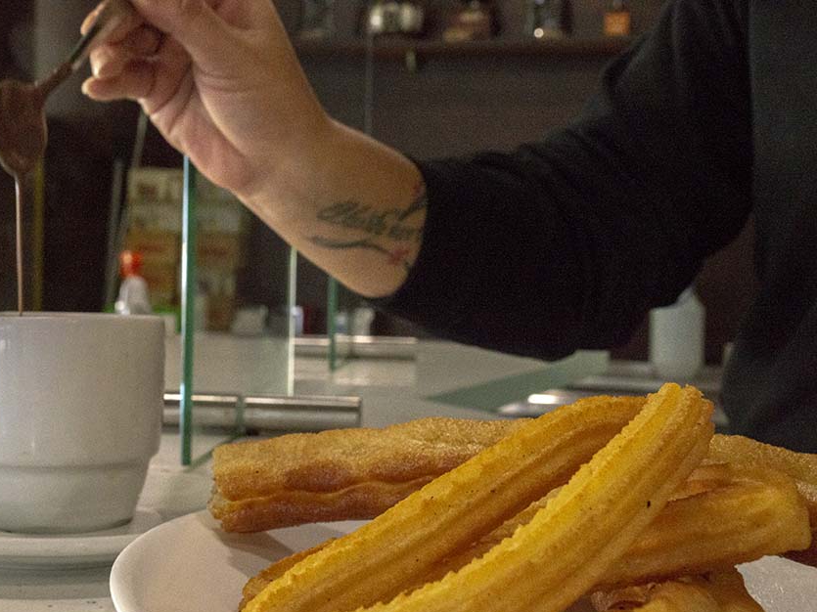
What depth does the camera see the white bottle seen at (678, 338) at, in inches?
Estimated at 85.2 inches.
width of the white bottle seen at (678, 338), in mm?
Just about 73 millimeters.
